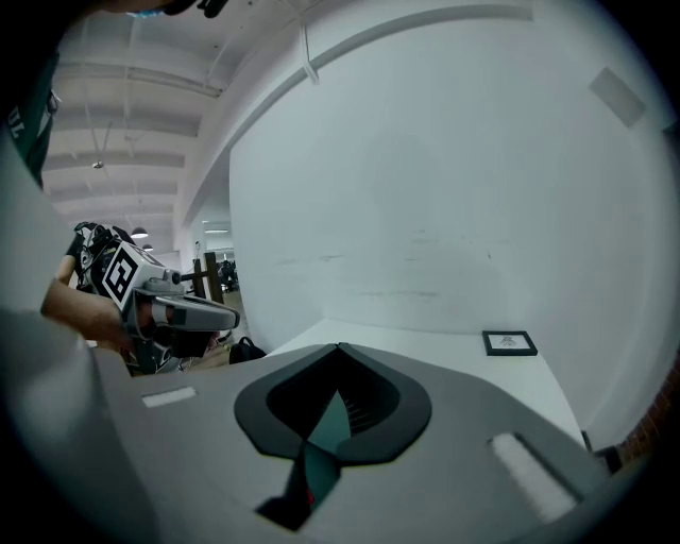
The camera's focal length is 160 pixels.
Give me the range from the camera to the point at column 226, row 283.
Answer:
It's about 322.0 centimetres away.
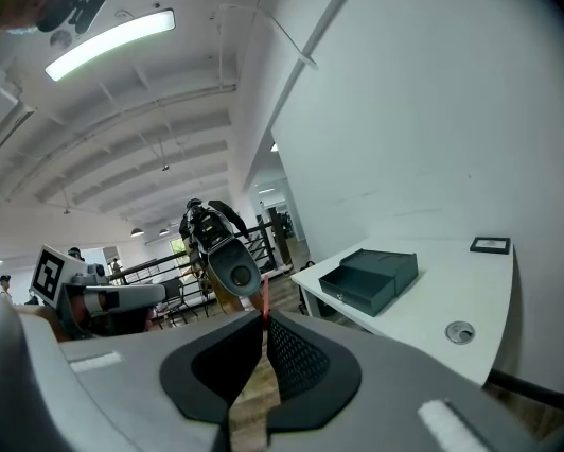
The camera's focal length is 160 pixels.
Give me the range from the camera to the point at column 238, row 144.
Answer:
It's about 312.2 centimetres away.
